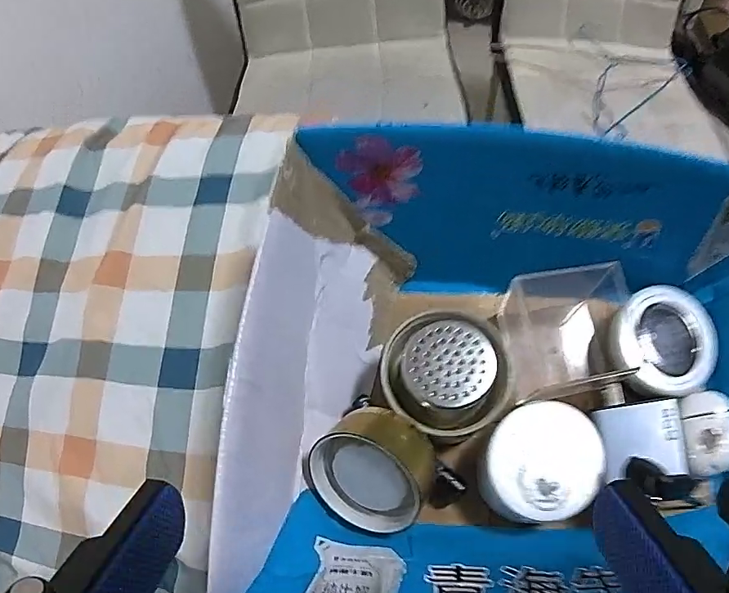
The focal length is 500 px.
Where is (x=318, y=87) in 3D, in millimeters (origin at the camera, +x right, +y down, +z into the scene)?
(-86, -380, 854)

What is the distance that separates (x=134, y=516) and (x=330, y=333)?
7.77 inches

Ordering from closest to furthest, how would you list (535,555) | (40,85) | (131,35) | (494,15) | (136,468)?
(535,555) → (136,468) → (40,85) → (131,35) → (494,15)

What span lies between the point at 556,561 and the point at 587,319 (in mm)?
156

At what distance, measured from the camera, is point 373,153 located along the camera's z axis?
25.9 centimetres

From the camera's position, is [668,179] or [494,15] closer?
[668,179]

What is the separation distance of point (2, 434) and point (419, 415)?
1.061 ft

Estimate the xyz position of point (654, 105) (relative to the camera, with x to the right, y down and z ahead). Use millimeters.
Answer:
(534, -370, 776)

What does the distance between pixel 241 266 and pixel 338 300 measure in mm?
96

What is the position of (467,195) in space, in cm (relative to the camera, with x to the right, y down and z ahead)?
(5.7, -5.7, 27.3)

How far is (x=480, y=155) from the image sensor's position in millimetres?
253

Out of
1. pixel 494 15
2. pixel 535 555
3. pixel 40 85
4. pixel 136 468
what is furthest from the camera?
pixel 494 15

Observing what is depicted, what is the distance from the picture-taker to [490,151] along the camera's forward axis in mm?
251

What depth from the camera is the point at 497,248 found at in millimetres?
298

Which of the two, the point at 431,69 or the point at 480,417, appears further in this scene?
the point at 431,69

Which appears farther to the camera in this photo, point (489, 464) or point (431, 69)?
point (431, 69)

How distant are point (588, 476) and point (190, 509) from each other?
0.237 meters

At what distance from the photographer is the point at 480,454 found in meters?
0.264

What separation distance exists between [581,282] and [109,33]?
820 millimetres

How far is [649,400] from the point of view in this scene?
10.33 inches

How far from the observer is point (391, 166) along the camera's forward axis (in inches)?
10.39

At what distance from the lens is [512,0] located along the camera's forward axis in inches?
31.41

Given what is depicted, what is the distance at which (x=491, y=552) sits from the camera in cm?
23.4
